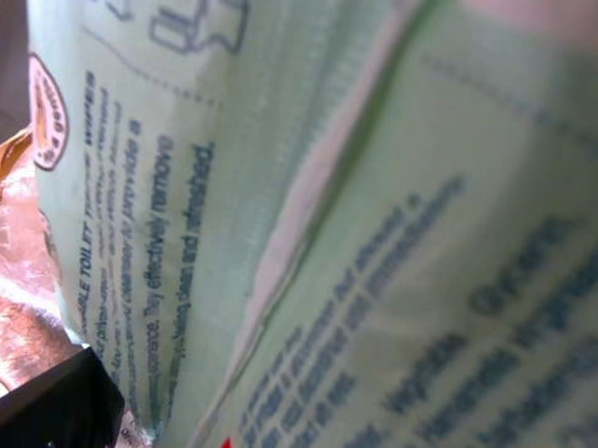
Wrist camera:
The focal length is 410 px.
<question>camera to the spot at pixel (100,261) distance pls</question>
<answer>75 millimetres.</answer>
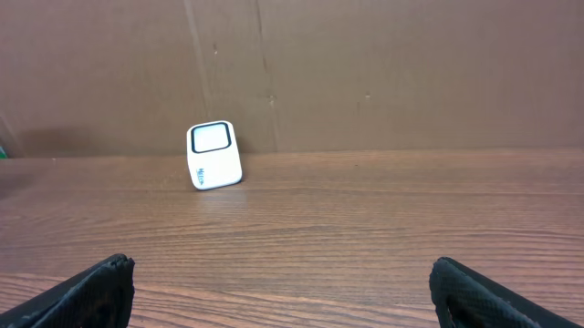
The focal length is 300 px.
<question>camera to the spot at pixel (432,180) distance pls</question>
<answer>483 millimetres.</answer>
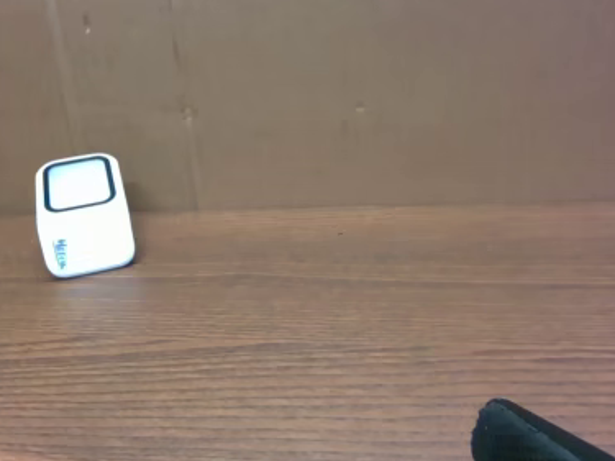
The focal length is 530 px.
<question>camera to the spot at pixel (538,401) distance pls</question>
<answer>357 millimetres.</answer>
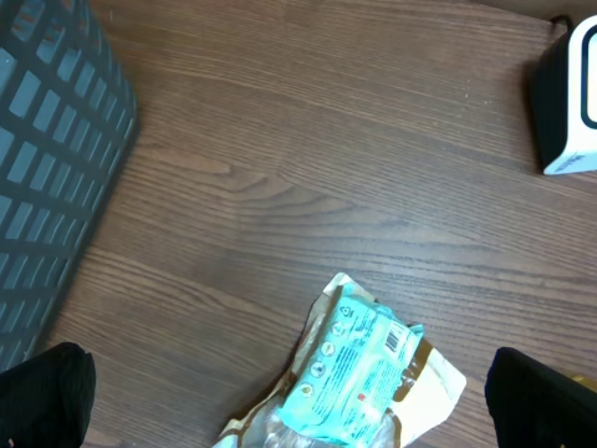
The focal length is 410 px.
<question>camera to the spot at pixel (289,32) distance pls</question>
<answer>437 millimetres.</answer>
